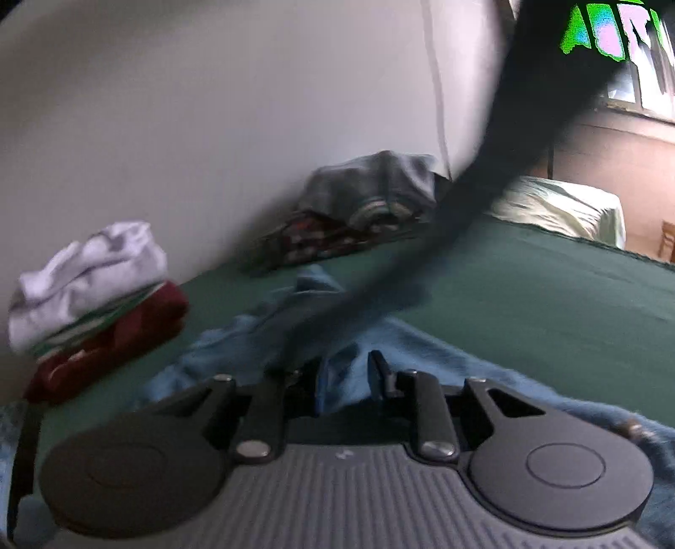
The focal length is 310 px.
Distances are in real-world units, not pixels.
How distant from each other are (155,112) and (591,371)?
0.661 metres

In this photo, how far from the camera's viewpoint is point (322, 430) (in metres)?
0.209

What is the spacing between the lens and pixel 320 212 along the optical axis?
1.662ft

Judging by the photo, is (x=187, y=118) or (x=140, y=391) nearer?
(x=140, y=391)

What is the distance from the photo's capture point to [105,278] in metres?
0.294

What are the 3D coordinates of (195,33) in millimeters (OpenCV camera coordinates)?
(-265, -439, 373)

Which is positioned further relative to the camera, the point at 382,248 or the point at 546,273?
the point at 382,248

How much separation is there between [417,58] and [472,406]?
0.895m

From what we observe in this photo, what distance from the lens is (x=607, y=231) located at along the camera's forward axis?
75.6 centimetres

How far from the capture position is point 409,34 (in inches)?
25.17

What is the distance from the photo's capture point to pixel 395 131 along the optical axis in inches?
28.11

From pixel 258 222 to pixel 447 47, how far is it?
2.609 ft

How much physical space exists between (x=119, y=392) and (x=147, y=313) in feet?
0.347

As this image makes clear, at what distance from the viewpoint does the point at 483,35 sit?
82.1cm

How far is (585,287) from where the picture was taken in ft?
0.934

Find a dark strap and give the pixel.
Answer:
[464,190]

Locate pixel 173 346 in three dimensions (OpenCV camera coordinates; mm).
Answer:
(-214, 78, 342)
